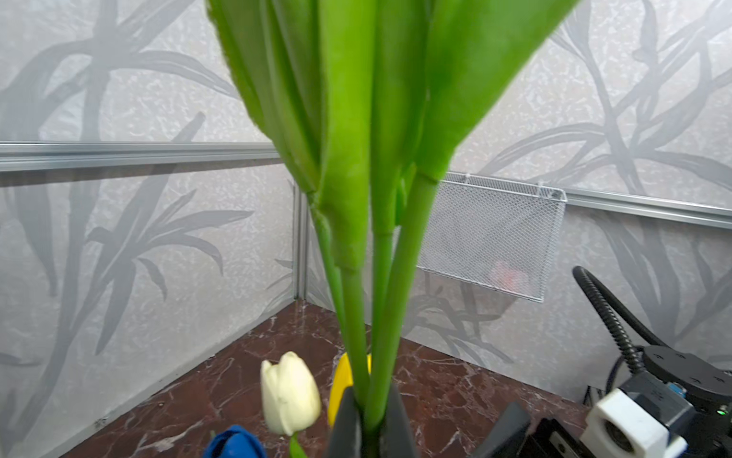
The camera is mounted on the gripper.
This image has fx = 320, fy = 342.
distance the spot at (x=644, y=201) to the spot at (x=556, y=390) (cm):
40.9
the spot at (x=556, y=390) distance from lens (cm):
69.6
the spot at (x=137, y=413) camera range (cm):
53.2
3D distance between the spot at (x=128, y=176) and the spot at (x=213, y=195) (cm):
15.8
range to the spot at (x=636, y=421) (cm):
19.0
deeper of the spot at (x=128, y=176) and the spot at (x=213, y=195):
spot at (x=213, y=195)
